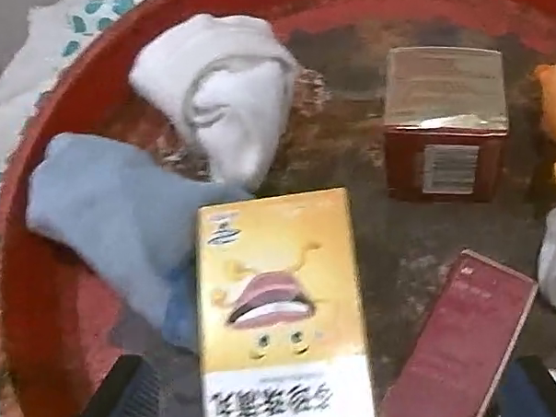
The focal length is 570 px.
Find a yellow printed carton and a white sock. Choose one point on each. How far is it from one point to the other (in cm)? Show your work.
Yellow printed carton: at (286, 373), depth ≈ 16.5 cm
White sock: at (220, 78), depth ≈ 21.1 cm
Gap in the image plane ≈ 10.4 cm
Depth gap = 21.1 − 16.5 = 4.6 cm
Distance = √(gap in the image plane² + depth gap²) = √(10.4² + 4.6²) = 11.4 cm
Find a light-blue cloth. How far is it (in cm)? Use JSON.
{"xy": [102, 199], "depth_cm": 19.0}
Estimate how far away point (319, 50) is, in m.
0.281
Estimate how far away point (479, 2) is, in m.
0.289
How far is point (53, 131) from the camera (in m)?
0.228
